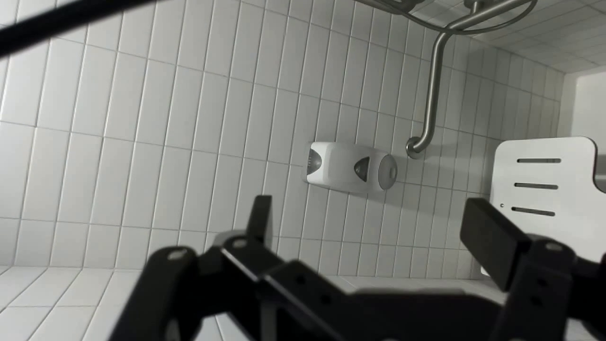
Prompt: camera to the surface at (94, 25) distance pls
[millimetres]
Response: Approximately 893 mm.

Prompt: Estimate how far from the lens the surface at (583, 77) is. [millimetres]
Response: Approximately 1659 mm.

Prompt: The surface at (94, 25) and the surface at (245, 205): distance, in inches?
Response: Approximately 24.4 in.

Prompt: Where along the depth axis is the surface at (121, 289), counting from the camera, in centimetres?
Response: Approximately 80.0 cm.

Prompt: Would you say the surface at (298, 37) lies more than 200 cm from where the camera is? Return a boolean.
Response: False

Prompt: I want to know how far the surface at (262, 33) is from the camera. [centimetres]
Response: Approximately 105.2 cm.

